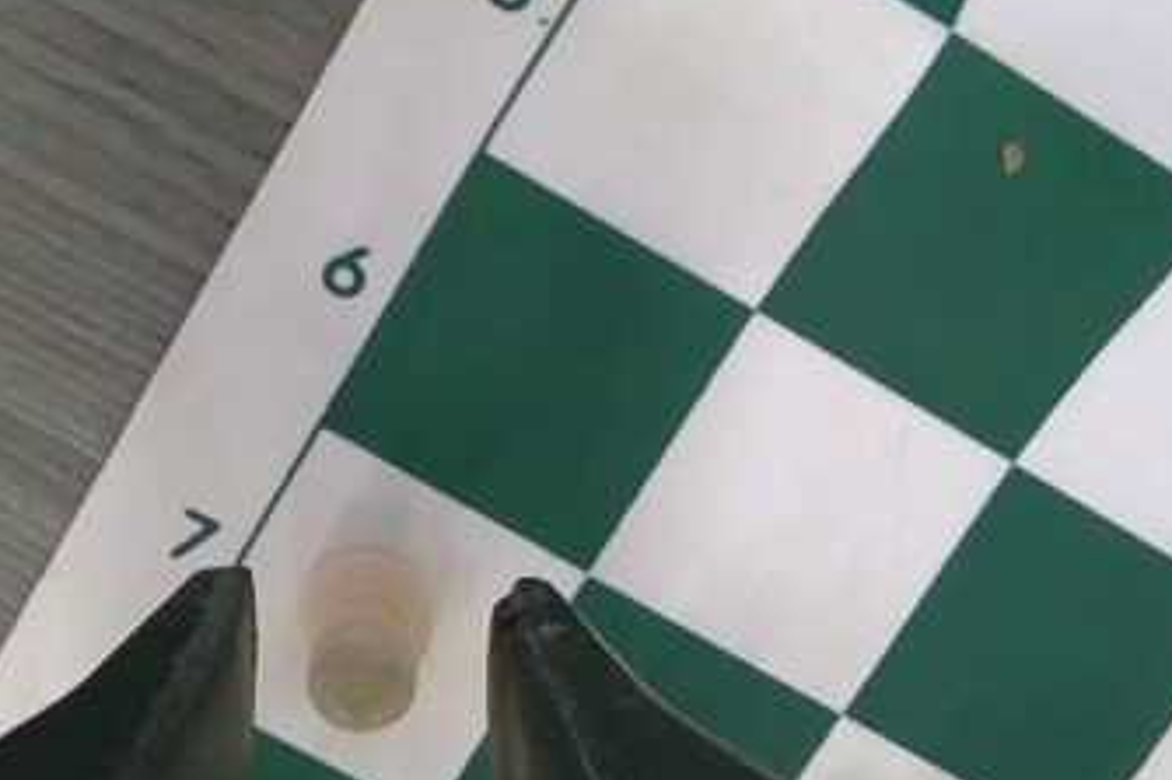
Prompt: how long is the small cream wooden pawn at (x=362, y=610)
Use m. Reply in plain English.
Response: At full length, the small cream wooden pawn at (x=362, y=610) measures close to 0.021 m.

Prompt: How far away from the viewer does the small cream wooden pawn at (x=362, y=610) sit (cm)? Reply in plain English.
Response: From the viewpoint of this photo, the small cream wooden pawn at (x=362, y=610) is 17.7 cm away.

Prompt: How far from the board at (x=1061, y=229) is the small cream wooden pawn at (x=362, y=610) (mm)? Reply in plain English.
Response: Between the small cream wooden pawn at (x=362, y=610) and the board at (x=1061, y=229), the distance is 92 mm.

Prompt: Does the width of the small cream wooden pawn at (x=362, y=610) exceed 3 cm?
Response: no

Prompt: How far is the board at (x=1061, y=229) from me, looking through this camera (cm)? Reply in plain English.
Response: Along the camera's viewing axis, the board at (x=1061, y=229) is 17.3 cm out.

